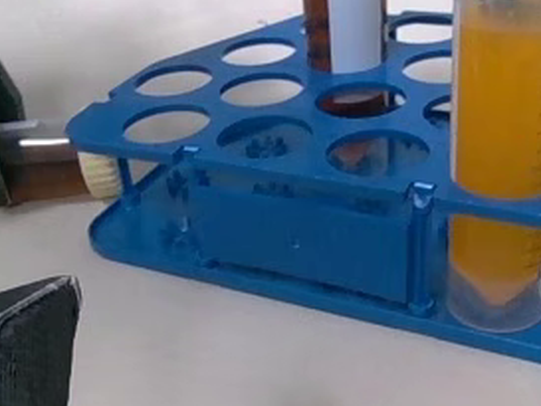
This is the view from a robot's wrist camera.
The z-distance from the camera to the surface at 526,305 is 200 millimetres.
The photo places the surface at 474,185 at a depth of 192 millimetres.
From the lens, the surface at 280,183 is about 212 millimetres away.
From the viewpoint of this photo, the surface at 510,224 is 190 millimetres away.
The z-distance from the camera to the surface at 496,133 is 184 millimetres.
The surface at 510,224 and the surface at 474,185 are 13 millimetres apart.
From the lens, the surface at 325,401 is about 196 millimetres away.
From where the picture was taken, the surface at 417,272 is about 206 millimetres away.
